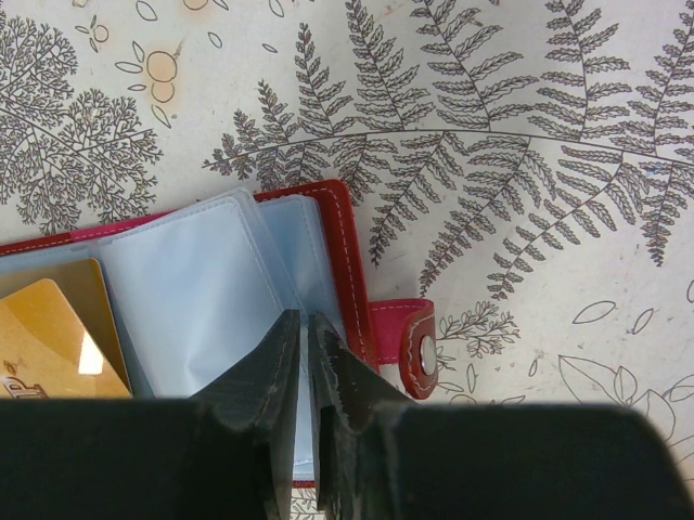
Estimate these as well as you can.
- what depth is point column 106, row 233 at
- 16.1 cm
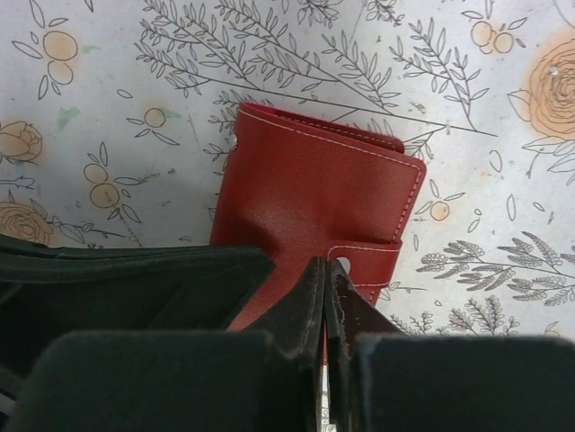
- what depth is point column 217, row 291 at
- 15.3 cm
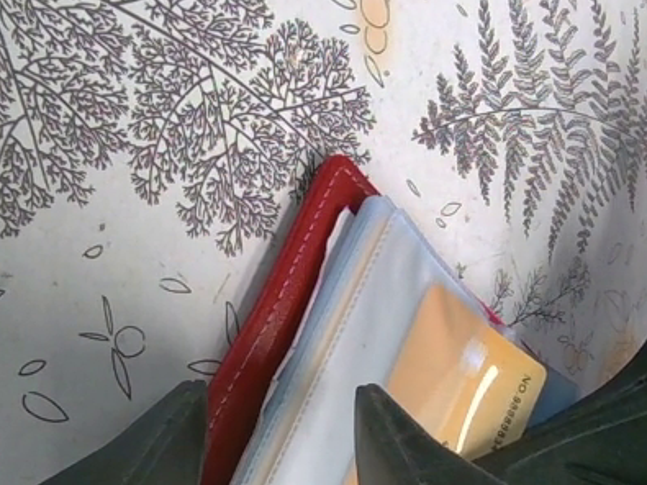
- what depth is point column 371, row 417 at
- 12.3 cm
